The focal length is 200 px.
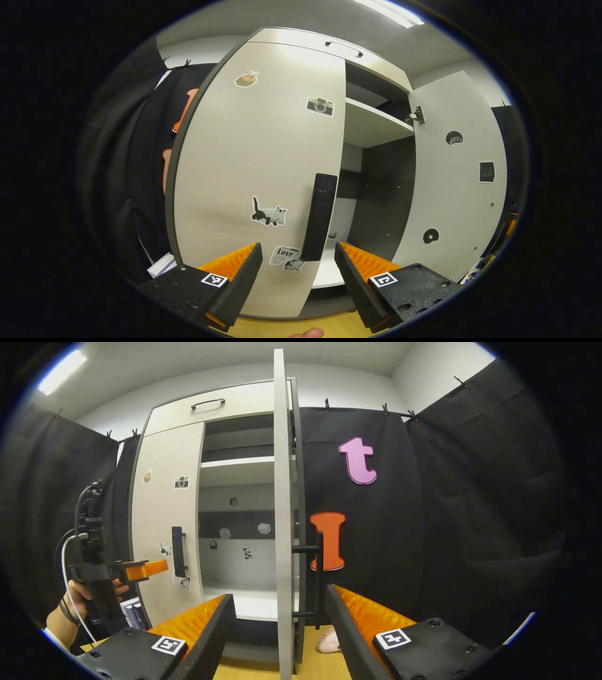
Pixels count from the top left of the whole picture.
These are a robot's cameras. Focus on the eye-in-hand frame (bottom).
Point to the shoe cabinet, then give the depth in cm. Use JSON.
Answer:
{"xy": [228, 413], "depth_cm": 47.1}

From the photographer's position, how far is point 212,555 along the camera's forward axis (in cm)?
77.5

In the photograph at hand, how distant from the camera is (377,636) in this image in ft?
0.23

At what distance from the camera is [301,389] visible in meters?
1.49

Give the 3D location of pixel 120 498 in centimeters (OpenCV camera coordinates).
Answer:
(-116.6, -9.3, 85.0)

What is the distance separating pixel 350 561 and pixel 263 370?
85.69 inches

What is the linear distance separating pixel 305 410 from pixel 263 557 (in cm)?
95.4

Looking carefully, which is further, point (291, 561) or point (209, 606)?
point (291, 561)

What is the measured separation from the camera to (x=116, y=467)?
0.87 metres

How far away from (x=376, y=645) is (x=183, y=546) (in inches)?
19.98

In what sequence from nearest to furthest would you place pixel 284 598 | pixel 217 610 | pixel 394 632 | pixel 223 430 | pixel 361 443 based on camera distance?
pixel 394 632 < pixel 217 610 < pixel 284 598 < pixel 223 430 < pixel 361 443

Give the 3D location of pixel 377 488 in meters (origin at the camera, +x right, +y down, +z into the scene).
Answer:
(0.383, -0.125, 0.910)

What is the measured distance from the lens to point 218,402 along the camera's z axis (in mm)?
477

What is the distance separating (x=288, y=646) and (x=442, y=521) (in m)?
0.93

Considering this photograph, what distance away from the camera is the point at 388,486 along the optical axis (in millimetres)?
904

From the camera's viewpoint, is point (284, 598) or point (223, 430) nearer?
point (284, 598)

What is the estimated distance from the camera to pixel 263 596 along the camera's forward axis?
0.60 m

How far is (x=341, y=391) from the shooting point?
1489 millimetres
